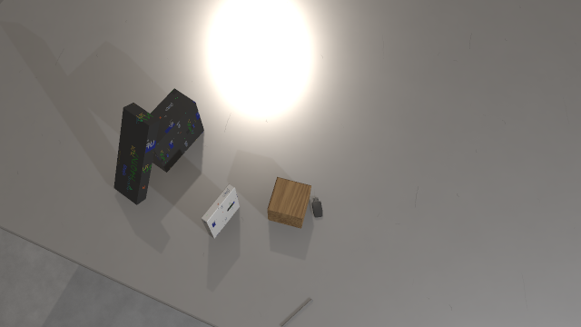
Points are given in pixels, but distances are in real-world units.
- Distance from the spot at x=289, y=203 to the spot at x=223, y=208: 3.6 inches
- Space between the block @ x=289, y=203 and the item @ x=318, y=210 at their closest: 0.2 inches
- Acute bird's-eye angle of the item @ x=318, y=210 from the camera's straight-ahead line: 10°
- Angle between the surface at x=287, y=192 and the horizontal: 0°
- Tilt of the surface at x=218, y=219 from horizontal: 90°
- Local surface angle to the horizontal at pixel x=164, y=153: 90°
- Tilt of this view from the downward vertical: 24°
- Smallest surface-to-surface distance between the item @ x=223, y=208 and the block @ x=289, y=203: 1.9 inches
